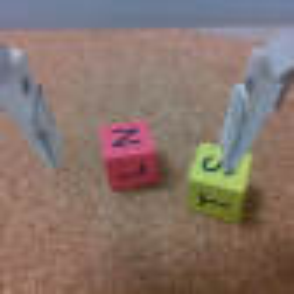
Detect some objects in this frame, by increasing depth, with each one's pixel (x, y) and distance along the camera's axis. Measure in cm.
- yellow letter cube: [215, 194], 23.0 cm
- red letter cube: [131, 155], 24.2 cm

